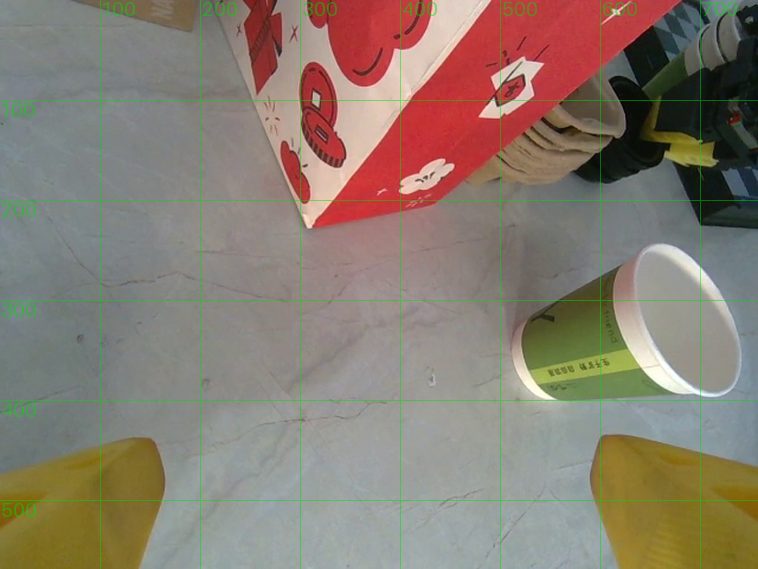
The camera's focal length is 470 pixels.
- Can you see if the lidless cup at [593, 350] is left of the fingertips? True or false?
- false
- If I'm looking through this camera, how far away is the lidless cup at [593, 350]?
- 10.4 inches
